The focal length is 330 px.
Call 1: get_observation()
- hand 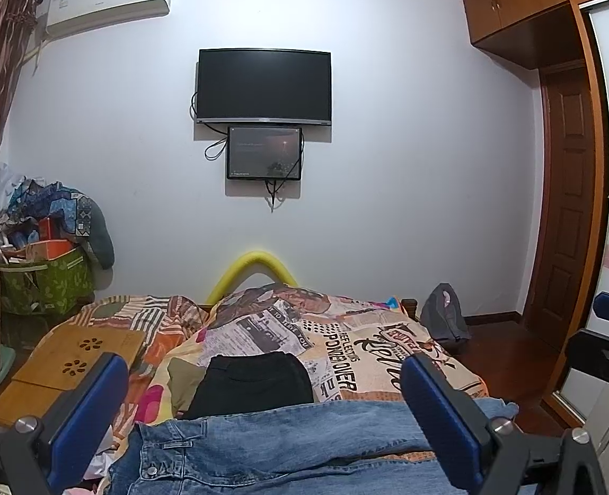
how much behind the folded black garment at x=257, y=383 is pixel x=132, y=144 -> 98 centimeters.
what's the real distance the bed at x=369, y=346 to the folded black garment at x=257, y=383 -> 36 centimeters.
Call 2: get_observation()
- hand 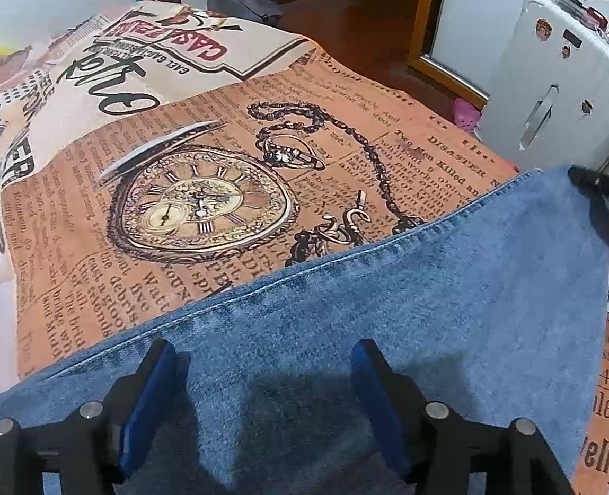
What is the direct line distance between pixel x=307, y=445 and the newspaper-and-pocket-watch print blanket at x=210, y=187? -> 19 centimeters.
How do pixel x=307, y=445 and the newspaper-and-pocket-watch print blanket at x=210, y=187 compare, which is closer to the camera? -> Pixel x=307, y=445.
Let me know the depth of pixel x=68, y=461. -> 4 centimeters.
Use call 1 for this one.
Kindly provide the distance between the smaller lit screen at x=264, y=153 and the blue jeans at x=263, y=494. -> 159 centimeters.
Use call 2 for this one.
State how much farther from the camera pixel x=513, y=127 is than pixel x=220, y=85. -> 41 centimeters.
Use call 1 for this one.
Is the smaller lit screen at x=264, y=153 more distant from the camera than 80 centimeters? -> Yes.
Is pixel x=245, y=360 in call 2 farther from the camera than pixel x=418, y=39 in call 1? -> No.
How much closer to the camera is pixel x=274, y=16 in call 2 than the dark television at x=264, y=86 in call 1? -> 36 centimeters.
